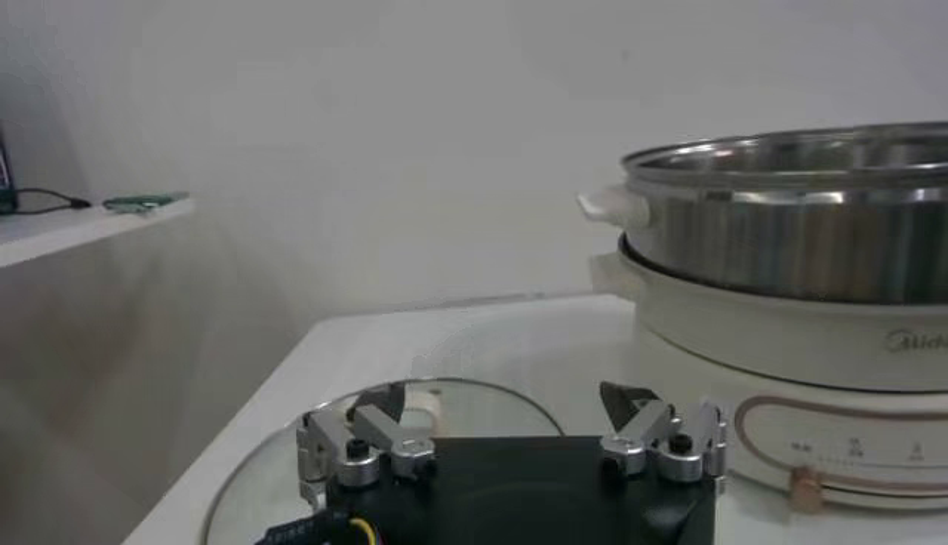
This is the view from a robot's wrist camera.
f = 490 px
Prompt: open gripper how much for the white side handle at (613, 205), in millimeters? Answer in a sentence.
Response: Measured across, the white side handle at (613, 205) comes to 50 mm.

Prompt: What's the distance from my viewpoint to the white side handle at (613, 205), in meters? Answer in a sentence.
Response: The distance between the lens and the white side handle at (613, 205) is 0.361 m.

